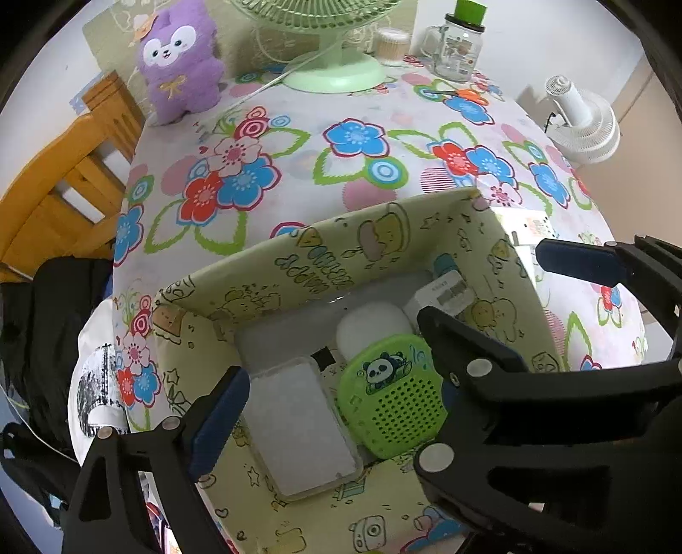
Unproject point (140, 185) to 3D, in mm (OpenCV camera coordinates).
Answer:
(-279, -153, 253)

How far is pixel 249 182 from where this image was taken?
9.78 inches

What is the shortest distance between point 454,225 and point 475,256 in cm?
2.5

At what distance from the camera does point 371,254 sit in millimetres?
154

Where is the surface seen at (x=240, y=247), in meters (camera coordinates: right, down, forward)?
(-0.095, -0.046, 0.225)

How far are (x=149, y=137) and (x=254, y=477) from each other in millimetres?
488

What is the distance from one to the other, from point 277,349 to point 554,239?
0.660 ft

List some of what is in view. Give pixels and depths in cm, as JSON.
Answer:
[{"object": "yellow-green cartoon-print fabric box", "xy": [323, 272], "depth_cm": 15.5}, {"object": "green panda speaker", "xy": [392, 401], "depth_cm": 15.6}, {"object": "white rectangular case", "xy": [298, 426], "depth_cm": 13.8}]

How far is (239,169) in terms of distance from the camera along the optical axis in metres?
0.25

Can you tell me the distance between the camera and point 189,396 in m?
0.11

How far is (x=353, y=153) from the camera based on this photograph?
262 millimetres

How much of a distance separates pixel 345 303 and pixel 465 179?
0.670ft

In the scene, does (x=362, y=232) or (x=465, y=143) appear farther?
(x=465, y=143)

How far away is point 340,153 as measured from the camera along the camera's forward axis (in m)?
0.26

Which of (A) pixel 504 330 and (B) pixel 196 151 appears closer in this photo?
(A) pixel 504 330

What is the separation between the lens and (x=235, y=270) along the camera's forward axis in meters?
0.12

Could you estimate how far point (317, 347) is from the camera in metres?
0.20

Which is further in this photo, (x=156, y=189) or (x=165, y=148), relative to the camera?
(x=165, y=148)
